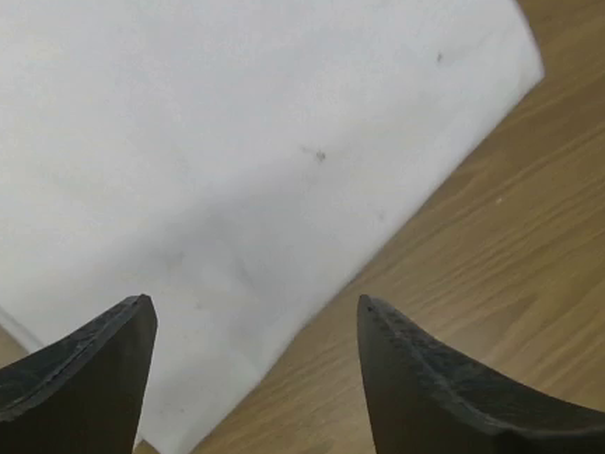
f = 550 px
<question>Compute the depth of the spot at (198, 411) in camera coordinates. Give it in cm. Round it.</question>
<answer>I'd estimate 23 cm.</answer>
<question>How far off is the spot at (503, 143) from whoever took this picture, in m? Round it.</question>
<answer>0.31 m.</answer>
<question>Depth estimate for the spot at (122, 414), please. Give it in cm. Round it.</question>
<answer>Approximately 12 cm.</answer>
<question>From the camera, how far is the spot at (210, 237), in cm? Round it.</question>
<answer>23 cm from the camera.</answer>
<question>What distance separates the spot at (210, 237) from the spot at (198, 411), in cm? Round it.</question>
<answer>~7 cm</answer>
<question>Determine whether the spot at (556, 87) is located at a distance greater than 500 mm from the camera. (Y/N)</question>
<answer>N.</answer>
